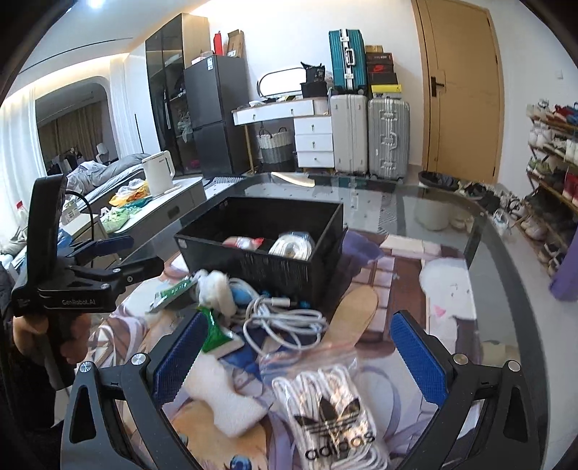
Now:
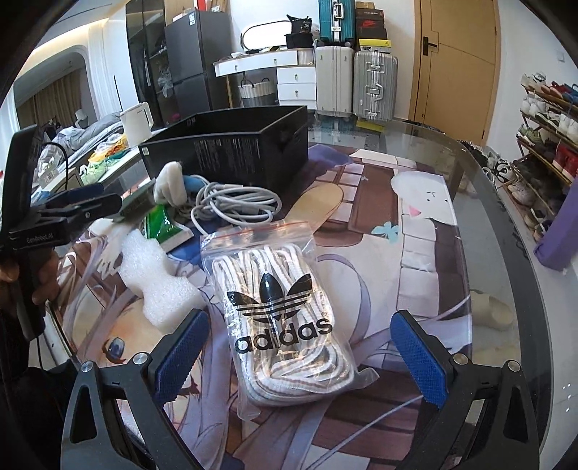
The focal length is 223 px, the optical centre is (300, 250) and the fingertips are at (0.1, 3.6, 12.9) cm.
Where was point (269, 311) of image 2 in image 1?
[328, 428]
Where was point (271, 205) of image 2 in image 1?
[318, 324]
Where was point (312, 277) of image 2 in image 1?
[359, 398]
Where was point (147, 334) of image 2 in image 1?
[207, 430]
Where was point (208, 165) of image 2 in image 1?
[253, 276]
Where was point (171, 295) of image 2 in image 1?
[239, 412]
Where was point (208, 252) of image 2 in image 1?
[267, 373]
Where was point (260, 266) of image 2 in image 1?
[317, 392]
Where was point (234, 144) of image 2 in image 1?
[282, 265]
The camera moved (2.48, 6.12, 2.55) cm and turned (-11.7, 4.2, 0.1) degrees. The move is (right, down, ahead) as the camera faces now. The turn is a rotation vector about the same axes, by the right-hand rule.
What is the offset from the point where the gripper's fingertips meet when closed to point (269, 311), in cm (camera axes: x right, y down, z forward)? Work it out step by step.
In image 1: (328, 428)
Lens distortion: too large to triangulate
Depth ~ 10.5 cm
Right of the camera = (x - centre x) * depth / focal length = (269 - 300) * 10.5 / 223 = -1.5 cm
Down from the camera = (y - centre y) * depth / focal length = (311 - 250) * 10.5 / 223 = 2.9 cm
From the fingertips = (right, down, depth) - fingertips = (-1.5, 2.9, 10.5) - (0.1, 3.6, 12.9) = (-1.6, -0.7, -2.4) cm
Between the fingers? maybe
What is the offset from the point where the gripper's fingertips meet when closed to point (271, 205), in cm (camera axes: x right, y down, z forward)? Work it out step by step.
In image 1: (318, 324)
Lens distortion: small
Without the rotation = (318, 324) rotated by (11.7, -4.2, -0.1) degrees = (301, 276)
Disparity in y = 276 - 205 = 71 px
Pixels from centre = 276 - 250 = 26 px
Depth = (focal length * move down - pixels from centre * move ahead) / disparity = (223 * 6.12 - 26 * 2.55) / 71 = (1364.76 - 66.3) / 71 = 1298.46 / 71 = 18.3 cm
Right of the camera = (x - centre x) * depth / focal length = (271 - 300) * 18.3 / 223 = -2.4 cm
Down from the camera = (y - centre y) * depth / focal length = (205 - 250) * 18.3 / 223 = -3.7 cm
From the fingertips = (right, down, depth) - fingertips = (-2.4, -3.7, 18.3) - (0.1, 3.6, 12.9) = (-2.5, -7.3, 5.4) cm
Between the fingers? no
